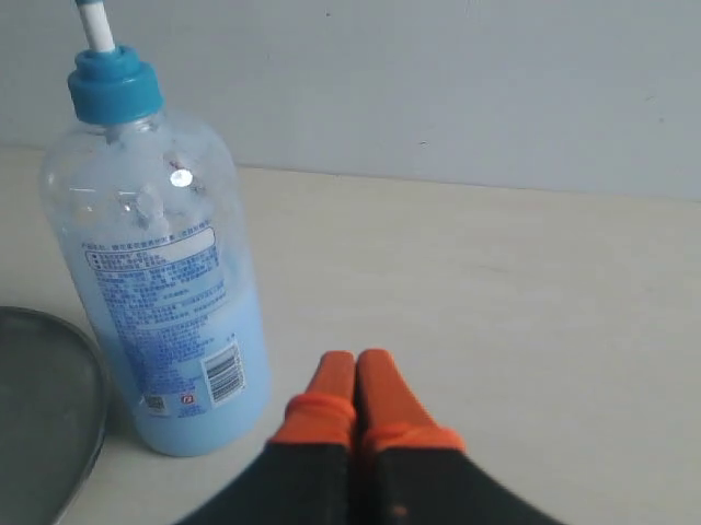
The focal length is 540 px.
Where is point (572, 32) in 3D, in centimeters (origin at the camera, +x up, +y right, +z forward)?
(17.8, 18.9, 46.1)

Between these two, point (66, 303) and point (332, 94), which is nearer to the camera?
point (66, 303)

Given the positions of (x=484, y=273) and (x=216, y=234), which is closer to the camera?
(x=216, y=234)

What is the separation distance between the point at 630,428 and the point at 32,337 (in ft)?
1.32

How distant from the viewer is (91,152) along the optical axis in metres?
0.23

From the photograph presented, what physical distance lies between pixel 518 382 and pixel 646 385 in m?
0.08

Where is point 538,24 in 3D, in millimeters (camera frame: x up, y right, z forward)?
(185, 161, 463)

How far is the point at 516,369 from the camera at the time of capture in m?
0.36

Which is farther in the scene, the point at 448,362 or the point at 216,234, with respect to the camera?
the point at 448,362

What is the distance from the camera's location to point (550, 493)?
0.29 meters

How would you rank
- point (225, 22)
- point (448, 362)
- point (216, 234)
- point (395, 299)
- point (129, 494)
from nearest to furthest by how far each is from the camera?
point (216, 234) < point (129, 494) < point (448, 362) < point (395, 299) < point (225, 22)

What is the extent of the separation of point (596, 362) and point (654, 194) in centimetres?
24.2

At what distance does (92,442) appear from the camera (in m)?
0.32

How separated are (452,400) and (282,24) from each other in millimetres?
376

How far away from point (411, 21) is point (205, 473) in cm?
39.8

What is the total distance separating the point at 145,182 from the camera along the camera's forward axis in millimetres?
231

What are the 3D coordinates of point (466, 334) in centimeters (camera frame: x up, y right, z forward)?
(-6.7, 8.5, 39.1)

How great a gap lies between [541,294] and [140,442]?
30.2 cm

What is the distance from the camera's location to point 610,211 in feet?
1.69

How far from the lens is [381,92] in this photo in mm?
530

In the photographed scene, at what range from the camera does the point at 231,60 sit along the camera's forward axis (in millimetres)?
549

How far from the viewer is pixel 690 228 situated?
0.49m

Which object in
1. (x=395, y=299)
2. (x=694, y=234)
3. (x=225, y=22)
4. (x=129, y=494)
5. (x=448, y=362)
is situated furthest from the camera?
(x=225, y=22)
